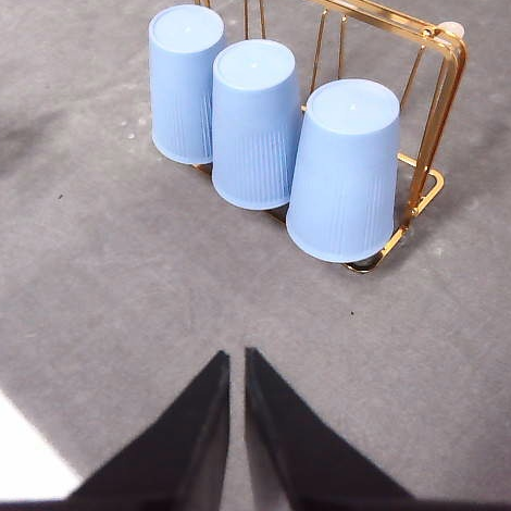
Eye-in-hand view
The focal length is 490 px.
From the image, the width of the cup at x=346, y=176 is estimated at 6cm.
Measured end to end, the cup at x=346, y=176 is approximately 12cm.
